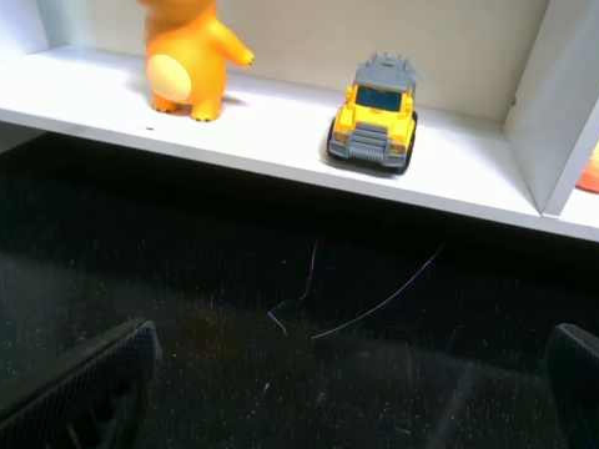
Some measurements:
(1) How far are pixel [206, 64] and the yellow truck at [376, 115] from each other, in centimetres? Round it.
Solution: 14 cm
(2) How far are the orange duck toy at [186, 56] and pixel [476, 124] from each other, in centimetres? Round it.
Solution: 29 cm
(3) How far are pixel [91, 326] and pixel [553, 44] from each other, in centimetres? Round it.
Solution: 41 cm
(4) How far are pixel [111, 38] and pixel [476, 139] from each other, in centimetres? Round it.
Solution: 43 cm
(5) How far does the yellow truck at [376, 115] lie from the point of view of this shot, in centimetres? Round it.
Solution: 28 cm
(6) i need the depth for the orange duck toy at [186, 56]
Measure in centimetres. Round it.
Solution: 31 cm
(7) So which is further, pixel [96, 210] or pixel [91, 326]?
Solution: pixel [96, 210]
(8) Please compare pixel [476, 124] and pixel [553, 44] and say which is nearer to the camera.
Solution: pixel [553, 44]
